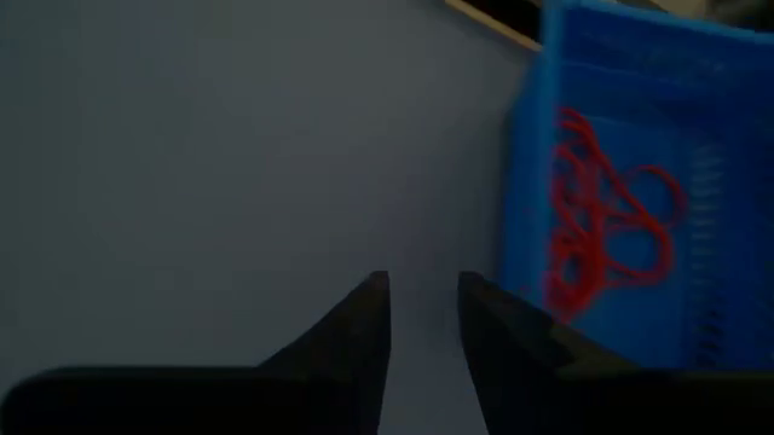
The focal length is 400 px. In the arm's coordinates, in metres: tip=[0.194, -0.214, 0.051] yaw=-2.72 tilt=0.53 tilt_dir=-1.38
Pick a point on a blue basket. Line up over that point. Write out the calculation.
Blue basket: at (654, 181)
Going straight down, the gripper lands at: (395, 285)
Error right in the image ~ 0.128 m
Error up in the image ~ 0.050 m
Image right, in the arm's axes = (cos(yaw), sin(yaw)) = (cos(-2.72), sin(-2.72)) = (-0.912, -0.409)
Image up, in the arm's axes = (-sin(yaw), cos(yaw)) = (0.409, -0.912)
Move = error right * image right + error up * image up = 0.128 * (-0.912, -0.409) + 0.050 * (0.409, -0.912) = (-0.096, -0.098) m
Goal = tip + move = (0.194, -0.214) + (-0.096, -0.098) = (0.098, -0.312) m
Length of the move = sqrt((-0.096)**2 + (-0.098)**2) = 0.137 m
Already lined up (within 0.02 m)? 0.137 >= 0.02, so no
